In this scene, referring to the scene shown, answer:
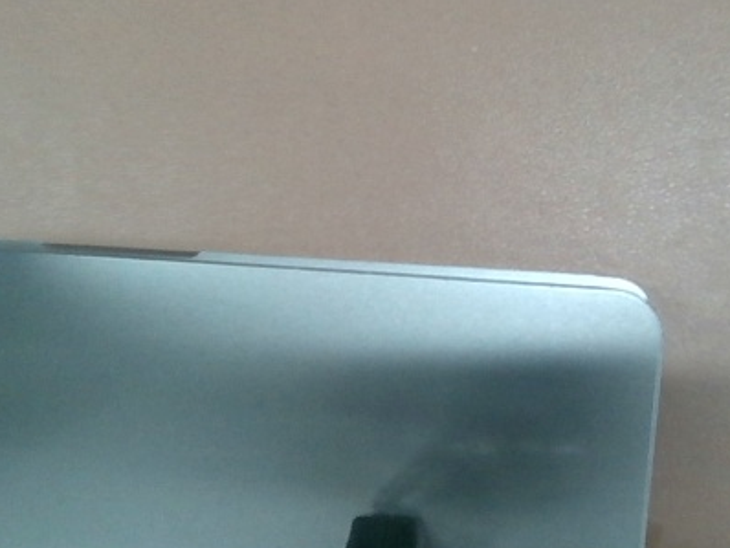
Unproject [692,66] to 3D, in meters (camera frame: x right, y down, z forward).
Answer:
(0.084, -0.053, 0.176)

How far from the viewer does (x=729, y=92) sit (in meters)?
0.172

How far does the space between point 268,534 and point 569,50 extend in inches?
6.10

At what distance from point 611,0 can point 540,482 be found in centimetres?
12.7

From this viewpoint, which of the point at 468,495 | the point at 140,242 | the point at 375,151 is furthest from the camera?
the point at 140,242

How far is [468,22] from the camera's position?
194 mm

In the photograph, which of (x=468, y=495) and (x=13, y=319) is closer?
(x=468, y=495)

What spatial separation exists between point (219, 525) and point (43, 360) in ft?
0.244

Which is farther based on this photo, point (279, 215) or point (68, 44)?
point (68, 44)

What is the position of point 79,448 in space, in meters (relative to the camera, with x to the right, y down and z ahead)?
(-0.084, 0.052, 0.218)

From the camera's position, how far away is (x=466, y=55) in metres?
0.194

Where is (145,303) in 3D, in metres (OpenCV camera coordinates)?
(-0.063, 0.009, 0.213)

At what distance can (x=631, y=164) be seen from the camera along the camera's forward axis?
179 millimetres

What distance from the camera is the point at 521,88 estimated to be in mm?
189

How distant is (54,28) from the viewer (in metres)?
0.236

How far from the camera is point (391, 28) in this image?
0.659 feet

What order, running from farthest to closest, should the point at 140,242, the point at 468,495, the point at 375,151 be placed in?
the point at 140,242
the point at 375,151
the point at 468,495

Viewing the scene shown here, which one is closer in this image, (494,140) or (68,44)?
(494,140)

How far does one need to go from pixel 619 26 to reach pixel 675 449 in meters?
0.111

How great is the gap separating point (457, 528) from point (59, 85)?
0.180 metres

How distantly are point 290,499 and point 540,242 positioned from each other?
3.84 inches

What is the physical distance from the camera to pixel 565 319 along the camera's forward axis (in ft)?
0.572

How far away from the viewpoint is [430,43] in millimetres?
197
